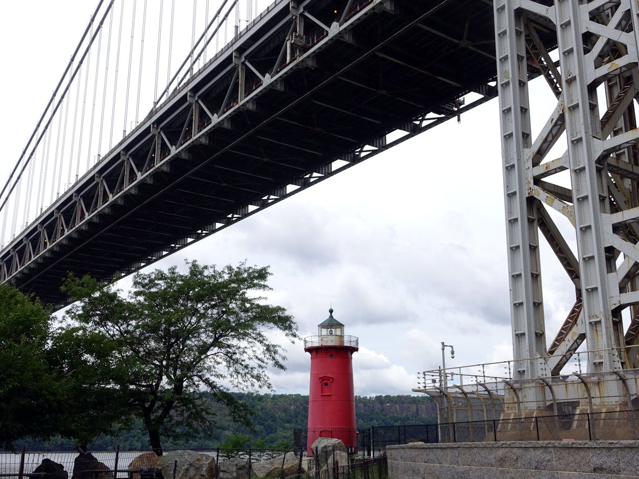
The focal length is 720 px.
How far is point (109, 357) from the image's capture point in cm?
3230

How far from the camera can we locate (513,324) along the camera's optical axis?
18.4m

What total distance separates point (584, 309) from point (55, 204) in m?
45.1

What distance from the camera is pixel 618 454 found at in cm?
1229

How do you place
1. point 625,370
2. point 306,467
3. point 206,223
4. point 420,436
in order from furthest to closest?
point 206,223 → point 306,467 → point 420,436 → point 625,370

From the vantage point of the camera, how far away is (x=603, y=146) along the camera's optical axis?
55.5ft

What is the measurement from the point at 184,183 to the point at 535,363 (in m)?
29.3

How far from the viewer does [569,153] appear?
17390 mm

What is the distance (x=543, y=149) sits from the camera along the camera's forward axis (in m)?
18.9

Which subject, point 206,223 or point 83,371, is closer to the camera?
point 83,371

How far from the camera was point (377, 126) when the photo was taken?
1430 inches

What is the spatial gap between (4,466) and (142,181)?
17.0 m

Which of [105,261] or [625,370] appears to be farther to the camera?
[105,261]

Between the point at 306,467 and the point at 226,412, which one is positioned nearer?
the point at 306,467

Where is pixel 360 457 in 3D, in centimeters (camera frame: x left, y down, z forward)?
(-174, 933, 3084)

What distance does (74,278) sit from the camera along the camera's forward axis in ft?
123

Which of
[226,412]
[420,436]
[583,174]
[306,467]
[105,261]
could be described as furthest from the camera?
[105,261]

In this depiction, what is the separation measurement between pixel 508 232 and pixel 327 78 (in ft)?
45.0

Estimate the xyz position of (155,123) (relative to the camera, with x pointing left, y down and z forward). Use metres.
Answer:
(9.01, -6.41, 39.77)

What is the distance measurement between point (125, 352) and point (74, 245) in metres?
22.9

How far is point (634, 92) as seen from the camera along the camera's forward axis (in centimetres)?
1878

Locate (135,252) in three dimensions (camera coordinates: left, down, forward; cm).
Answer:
(1500, 109, 5880)

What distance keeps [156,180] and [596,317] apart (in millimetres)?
30704
